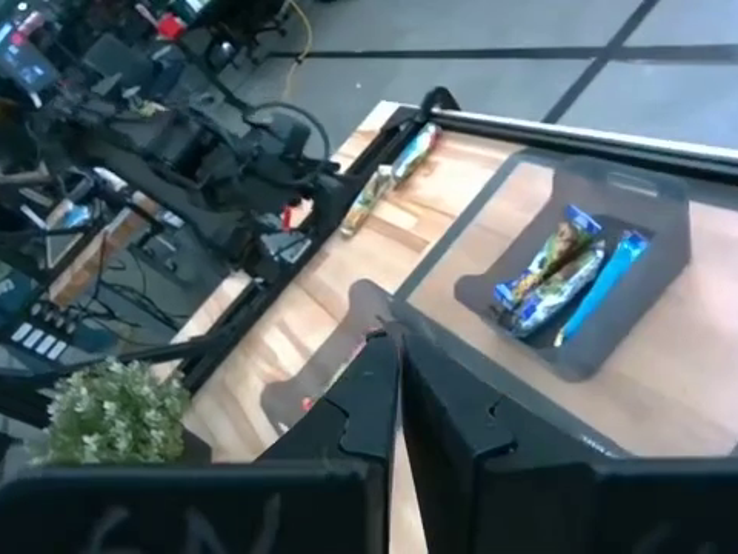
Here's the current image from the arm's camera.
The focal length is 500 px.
The estimated depth of the plant at pixel (x=116, y=414) from the camera is 56 centimeters.
Along the camera's viewing axis, pixel (x=365, y=385) is 8 centimeters out.
Relative to the camera, pixel (x=652, y=111) sits at a depth of 172 centimeters.
From the lens, pixel (x=657, y=371) is about 43 centimeters away.
Of pixel (x=691, y=30) and pixel (x=629, y=222), the one farther from the camera is pixel (x=691, y=30).
From where the picture was taken, pixel (x=314, y=274) is about 81 centimeters away.
From the viewpoint of this photo, pixel (x=259, y=447) is 66 centimeters away.
The plant at pixel (x=116, y=414) and pixel (x=657, y=371) sit about 56 centimeters from each other.
